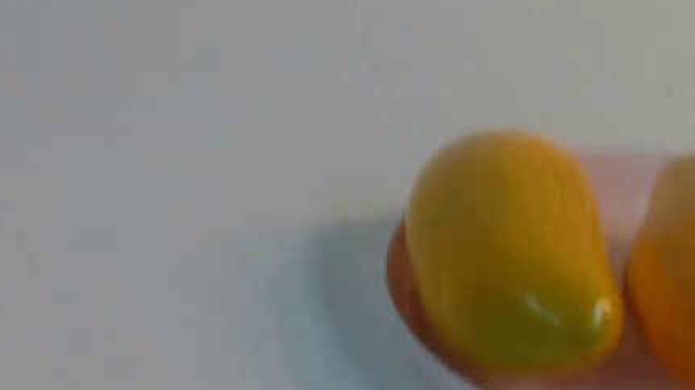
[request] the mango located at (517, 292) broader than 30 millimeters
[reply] yes
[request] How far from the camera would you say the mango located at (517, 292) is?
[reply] That's 28.4 centimeters.
